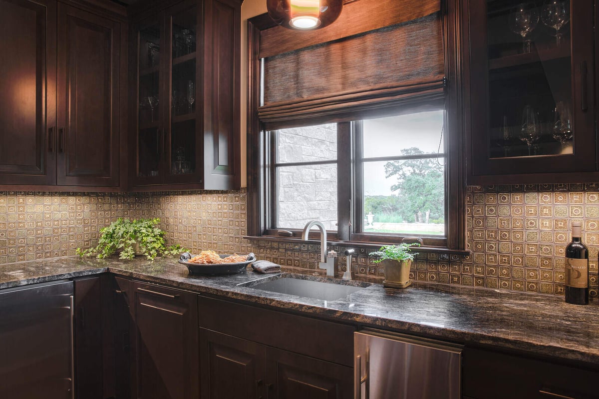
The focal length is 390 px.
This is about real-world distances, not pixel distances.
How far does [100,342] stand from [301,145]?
1774 mm

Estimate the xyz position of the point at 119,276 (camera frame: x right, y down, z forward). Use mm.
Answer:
(-1122, 478, 2406)

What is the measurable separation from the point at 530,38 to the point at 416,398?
134cm

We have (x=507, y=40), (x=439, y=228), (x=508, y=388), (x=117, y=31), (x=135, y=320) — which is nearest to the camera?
(x=508, y=388)

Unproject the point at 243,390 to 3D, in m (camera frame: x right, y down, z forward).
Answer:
(-0.26, 0.88, 1.78)

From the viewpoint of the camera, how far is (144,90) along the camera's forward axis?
280cm

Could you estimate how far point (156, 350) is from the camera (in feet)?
7.16

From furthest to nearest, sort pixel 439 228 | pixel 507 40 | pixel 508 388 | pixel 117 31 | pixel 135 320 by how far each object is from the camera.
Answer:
pixel 117 31 > pixel 135 320 > pixel 439 228 > pixel 507 40 > pixel 508 388

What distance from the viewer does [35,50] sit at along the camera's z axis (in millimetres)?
2439

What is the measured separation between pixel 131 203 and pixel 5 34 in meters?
1.44

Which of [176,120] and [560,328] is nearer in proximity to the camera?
[560,328]

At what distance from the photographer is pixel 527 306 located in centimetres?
147

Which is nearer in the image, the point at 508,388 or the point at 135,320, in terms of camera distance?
the point at 508,388

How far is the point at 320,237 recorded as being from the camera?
223cm

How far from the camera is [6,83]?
2314 millimetres

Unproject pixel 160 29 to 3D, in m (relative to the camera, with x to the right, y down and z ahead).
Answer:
(-0.96, -1.17, 2.67)

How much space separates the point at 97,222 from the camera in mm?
3059

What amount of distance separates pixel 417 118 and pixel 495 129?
0.58m

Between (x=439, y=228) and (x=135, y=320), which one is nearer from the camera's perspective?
(x=439, y=228)

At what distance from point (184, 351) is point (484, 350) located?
4.83ft

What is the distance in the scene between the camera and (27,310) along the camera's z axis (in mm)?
2092

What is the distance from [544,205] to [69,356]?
8.64 ft

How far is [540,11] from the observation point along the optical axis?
1.40 m
